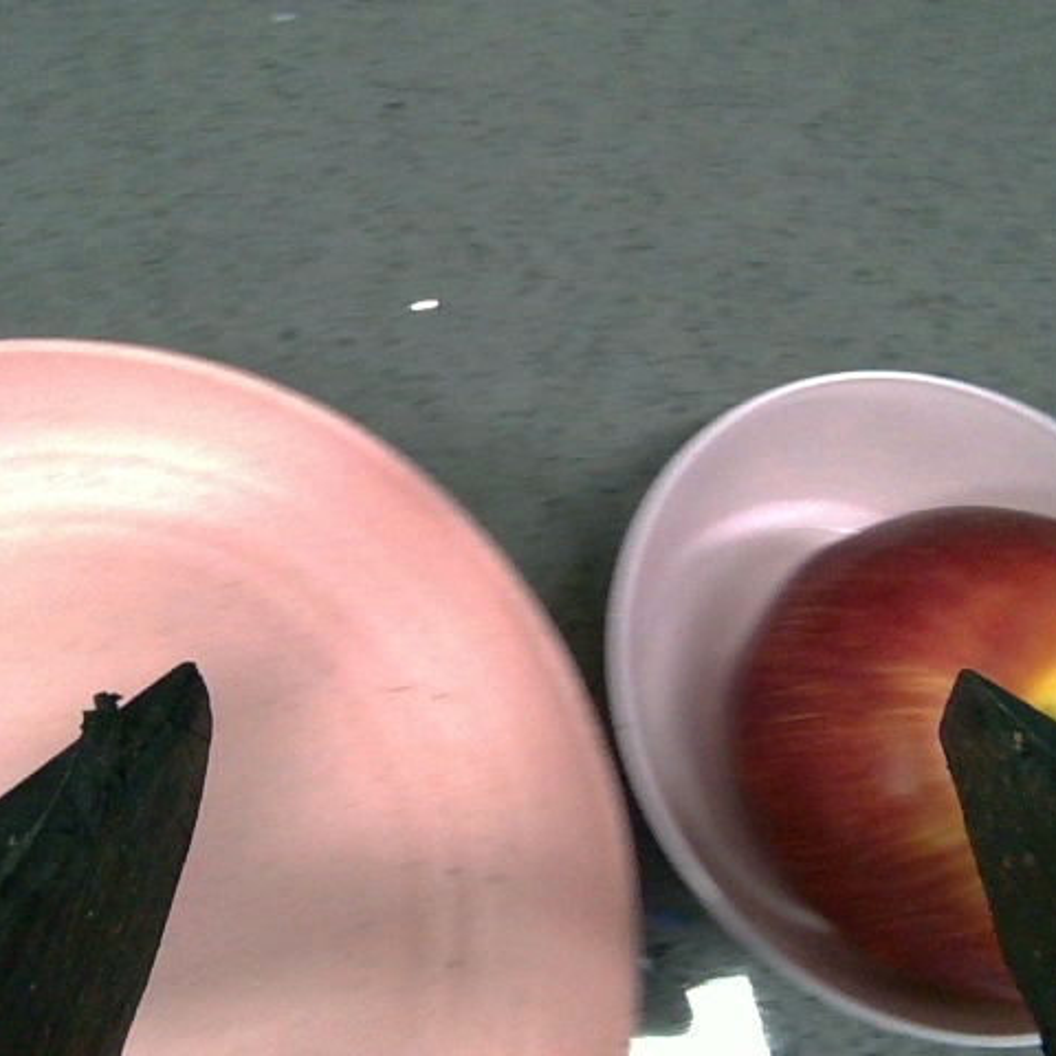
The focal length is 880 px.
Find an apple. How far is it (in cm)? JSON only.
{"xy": [1024, 599], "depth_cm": 13.3}
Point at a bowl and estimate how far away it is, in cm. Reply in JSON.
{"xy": [828, 456], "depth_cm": 19.5}
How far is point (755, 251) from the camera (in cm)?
24.6
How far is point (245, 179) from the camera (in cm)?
23.7
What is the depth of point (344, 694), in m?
0.182
